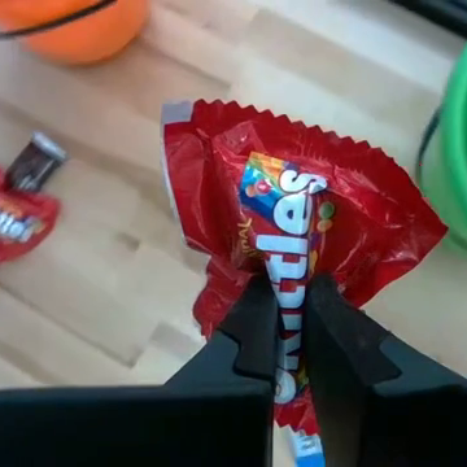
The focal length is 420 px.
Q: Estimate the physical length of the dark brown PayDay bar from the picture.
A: 4.6 cm.
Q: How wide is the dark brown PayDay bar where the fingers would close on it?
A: 3.1 cm.
